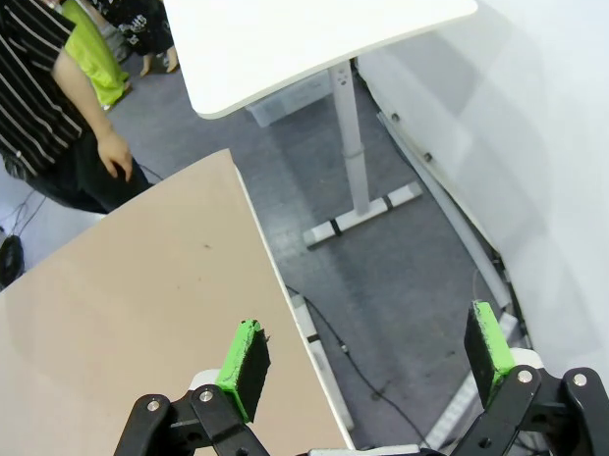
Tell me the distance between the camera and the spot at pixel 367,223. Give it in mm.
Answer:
About 1430 mm
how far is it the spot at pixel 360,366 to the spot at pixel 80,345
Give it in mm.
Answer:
About 1014 mm
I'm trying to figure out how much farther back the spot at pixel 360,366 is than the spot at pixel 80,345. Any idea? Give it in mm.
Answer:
About 820 mm
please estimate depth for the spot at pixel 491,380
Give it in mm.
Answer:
About 82 mm
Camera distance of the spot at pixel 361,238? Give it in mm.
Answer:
About 1402 mm
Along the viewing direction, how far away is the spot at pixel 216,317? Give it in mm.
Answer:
About 380 mm
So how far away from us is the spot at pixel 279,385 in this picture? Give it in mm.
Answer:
About 342 mm
